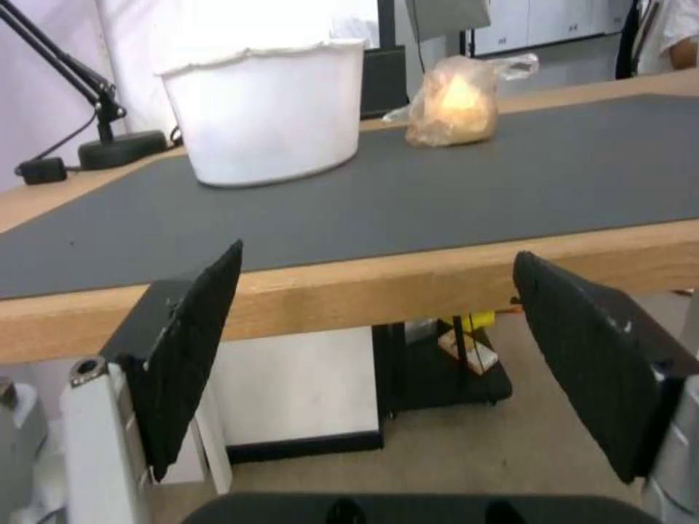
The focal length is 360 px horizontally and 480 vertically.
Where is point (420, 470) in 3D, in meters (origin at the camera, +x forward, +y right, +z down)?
(1.039, 0.210, 0.460)

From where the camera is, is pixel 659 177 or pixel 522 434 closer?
pixel 659 177

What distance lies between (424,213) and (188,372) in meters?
0.19

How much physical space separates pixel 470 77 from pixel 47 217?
469mm

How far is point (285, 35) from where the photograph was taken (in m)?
0.77

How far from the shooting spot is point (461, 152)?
39.0 centimetres

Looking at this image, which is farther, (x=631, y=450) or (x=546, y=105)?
(x=546, y=105)

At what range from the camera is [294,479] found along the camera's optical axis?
1074 mm

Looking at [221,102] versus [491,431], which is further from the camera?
[491,431]

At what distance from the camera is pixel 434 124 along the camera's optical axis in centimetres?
40.3

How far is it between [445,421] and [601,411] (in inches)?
45.67

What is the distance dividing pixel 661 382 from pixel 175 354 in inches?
4.28

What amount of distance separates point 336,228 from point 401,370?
3.361 feet

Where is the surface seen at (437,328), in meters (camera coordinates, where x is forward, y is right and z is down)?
(1.414, 0.355, 0.198)

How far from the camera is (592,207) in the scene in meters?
0.23

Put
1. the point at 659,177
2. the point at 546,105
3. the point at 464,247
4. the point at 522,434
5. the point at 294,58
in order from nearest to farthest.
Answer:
the point at 464,247
the point at 659,177
the point at 294,58
the point at 546,105
the point at 522,434

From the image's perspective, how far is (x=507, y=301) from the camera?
19.0cm

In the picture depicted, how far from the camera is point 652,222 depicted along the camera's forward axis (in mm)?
204

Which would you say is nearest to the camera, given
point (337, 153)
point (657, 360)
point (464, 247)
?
point (657, 360)

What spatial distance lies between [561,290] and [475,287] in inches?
3.46

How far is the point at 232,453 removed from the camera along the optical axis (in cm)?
113.8

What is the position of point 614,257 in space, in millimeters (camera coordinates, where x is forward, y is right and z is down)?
(187, 141, -2)

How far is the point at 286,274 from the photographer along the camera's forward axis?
20.5 cm
